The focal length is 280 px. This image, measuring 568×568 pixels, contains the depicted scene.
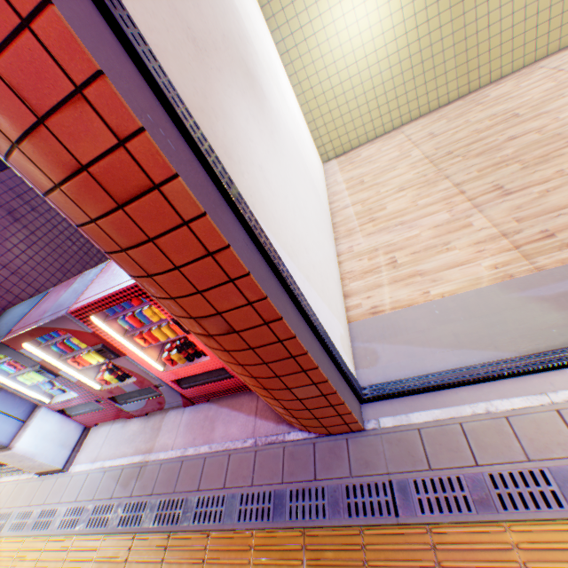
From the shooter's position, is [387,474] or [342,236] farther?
[342,236]

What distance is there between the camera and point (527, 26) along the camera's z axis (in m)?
6.25

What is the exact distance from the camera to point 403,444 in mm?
2541

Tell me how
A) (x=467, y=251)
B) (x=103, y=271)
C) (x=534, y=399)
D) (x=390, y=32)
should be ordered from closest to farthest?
(x=534, y=399) < (x=103, y=271) < (x=467, y=251) < (x=390, y=32)

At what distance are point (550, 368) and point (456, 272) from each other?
4.76 ft

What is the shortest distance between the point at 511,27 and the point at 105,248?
9.39m

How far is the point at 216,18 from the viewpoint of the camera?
8.69ft

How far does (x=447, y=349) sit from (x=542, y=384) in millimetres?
756

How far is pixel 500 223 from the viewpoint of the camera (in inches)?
150

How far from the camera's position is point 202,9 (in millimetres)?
2324

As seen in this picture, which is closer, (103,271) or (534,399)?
(534,399)

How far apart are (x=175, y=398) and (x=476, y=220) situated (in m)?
4.90

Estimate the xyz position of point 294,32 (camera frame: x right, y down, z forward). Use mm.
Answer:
(234, -5759, 6500)

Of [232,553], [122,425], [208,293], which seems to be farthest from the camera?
[122,425]

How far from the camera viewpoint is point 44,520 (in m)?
3.81

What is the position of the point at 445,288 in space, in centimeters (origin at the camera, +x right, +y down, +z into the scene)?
(198, 6, 349)

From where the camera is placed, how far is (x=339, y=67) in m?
6.88

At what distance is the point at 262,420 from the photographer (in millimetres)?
3365

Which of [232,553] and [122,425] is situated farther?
[122,425]

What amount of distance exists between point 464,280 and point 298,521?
10.2 feet

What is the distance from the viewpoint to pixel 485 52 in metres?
6.57

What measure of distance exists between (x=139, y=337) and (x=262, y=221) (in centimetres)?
220

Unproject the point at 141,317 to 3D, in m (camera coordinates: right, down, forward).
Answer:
(-1.52, 0.35, 3.03)
